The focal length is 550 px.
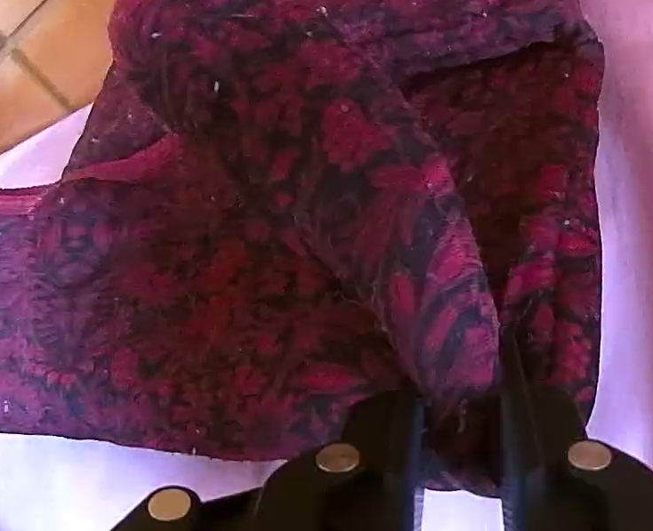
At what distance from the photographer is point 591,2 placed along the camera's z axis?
26.4 cm

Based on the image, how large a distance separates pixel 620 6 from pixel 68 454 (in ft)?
1.517

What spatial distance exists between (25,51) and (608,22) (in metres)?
0.809

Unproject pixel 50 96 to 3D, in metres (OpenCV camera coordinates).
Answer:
(-0.468, -0.258, 0.790)

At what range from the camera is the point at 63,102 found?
2.628 ft

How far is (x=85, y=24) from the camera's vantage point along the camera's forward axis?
67.4 centimetres

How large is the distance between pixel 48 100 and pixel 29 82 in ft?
0.155

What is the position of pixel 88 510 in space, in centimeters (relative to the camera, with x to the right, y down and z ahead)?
(-16.4, 16.0, 31.3)

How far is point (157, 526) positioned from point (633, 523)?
6.8cm

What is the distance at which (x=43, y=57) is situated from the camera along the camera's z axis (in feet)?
2.376

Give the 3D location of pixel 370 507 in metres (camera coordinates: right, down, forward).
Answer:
(0.005, 0.037, 0.078)

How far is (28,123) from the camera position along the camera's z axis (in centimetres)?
84.5

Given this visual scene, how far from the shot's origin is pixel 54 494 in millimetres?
341

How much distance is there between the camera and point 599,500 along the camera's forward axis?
68 millimetres

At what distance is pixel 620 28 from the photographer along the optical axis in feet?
0.795

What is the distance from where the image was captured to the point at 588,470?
0.073m
